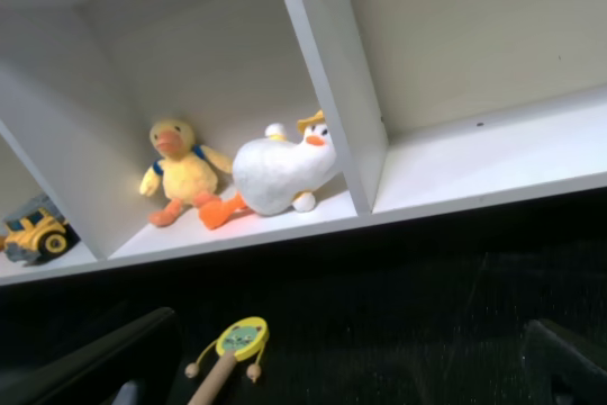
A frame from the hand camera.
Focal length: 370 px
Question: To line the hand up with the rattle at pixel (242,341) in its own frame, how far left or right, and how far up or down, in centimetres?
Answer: 11.0 cm left, 19.8 cm down.

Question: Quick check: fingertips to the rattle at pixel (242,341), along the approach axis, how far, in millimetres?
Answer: 165 mm.

